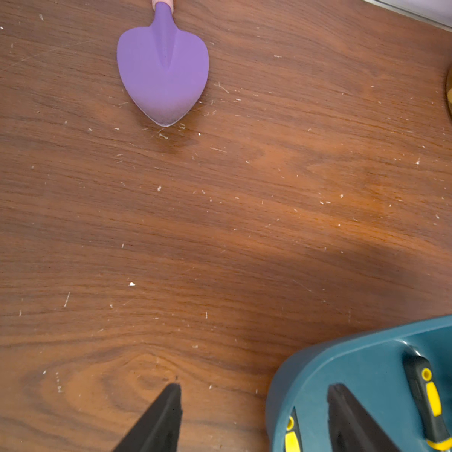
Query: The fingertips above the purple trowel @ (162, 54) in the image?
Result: no
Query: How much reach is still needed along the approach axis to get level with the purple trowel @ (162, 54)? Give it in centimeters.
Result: about 19.6 cm
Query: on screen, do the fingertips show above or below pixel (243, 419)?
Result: above
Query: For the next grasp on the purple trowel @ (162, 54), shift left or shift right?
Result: left
